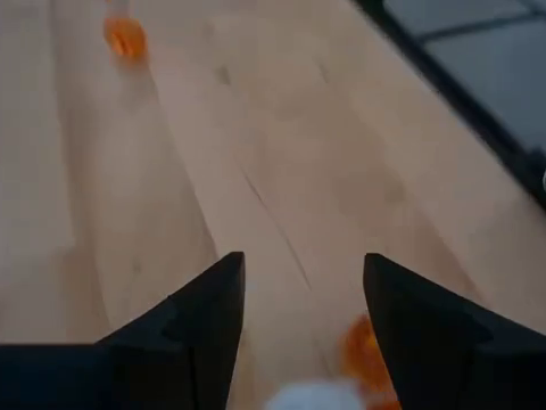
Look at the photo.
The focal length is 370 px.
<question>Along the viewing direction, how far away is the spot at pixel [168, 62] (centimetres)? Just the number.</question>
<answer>22.0</answer>
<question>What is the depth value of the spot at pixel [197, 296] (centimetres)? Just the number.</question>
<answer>7.5</answer>
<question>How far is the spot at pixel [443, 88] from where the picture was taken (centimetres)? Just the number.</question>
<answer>21.8</answer>
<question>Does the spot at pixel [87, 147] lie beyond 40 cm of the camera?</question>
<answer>No</answer>
